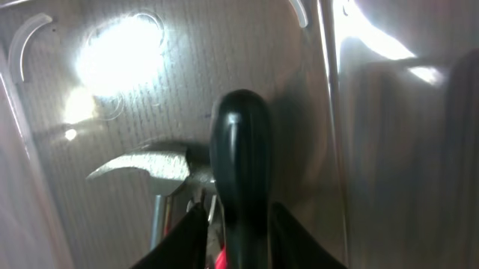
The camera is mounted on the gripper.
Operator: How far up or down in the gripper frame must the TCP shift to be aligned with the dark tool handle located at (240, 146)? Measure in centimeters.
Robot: up 3.5 cm
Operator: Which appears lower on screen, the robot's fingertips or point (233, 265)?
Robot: point (233, 265)
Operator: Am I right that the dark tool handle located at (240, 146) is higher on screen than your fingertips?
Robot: yes
